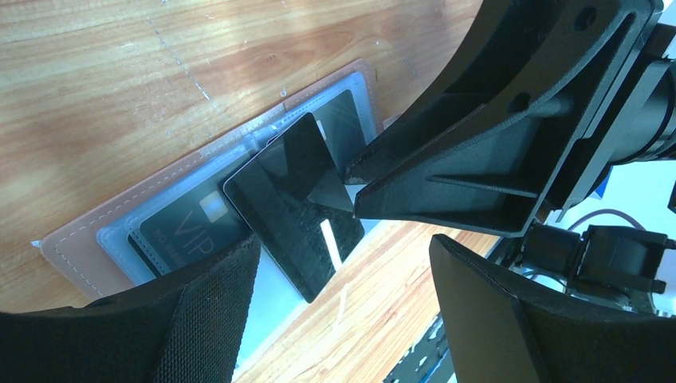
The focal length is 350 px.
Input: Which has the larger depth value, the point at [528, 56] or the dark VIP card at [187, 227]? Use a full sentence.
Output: Between the dark VIP card at [187, 227] and the point at [528, 56], the one that lies farther from the camera is the point at [528, 56].
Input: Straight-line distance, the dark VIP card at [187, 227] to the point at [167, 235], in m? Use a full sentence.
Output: The direct distance between the dark VIP card at [187, 227] and the point at [167, 235] works out to 0.008 metres.
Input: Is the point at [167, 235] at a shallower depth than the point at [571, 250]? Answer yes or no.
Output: yes
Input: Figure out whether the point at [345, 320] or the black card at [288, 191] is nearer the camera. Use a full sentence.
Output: Of the black card at [288, 191] and the point at [345, 320], the shallower in depth is the black card at [288, 191].
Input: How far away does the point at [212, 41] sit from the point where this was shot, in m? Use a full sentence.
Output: The z-distance from the camera to the point at [212, 41] is 0.129 metres.
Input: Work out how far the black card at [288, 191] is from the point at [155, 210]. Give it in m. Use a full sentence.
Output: The real-world distance between the black card at [288, 191] and the point at [155, 210] is approximately 0.057 metres.
